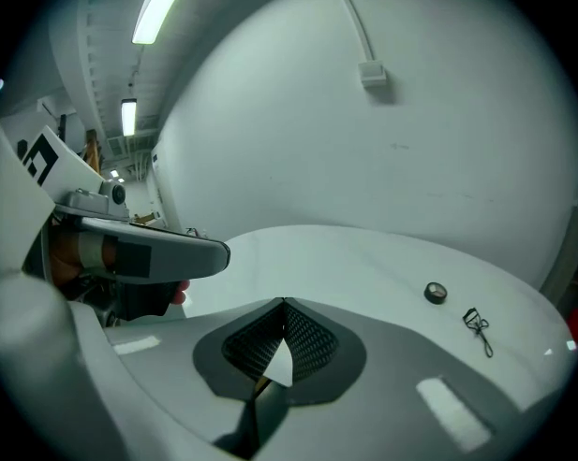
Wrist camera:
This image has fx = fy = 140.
- Checking: how far is the point at <354, 119> from my camera right now?
- 40.7cm
- Checking: how far is the point at <260, 279> from my camera right now?
- 32.4cm
- Checking: how far is the point at <392, 322> from my camera right now?
- 18.1cm
- Checking: how far is the point at <300, 177> from my camera right now?
- 62.2cm
- Checking: how far is the point at <180, 172> from my camera right now?
- 147.3cm
- Checking: how far is the point at <224, 305> from my camera right now?
- 25.2cm
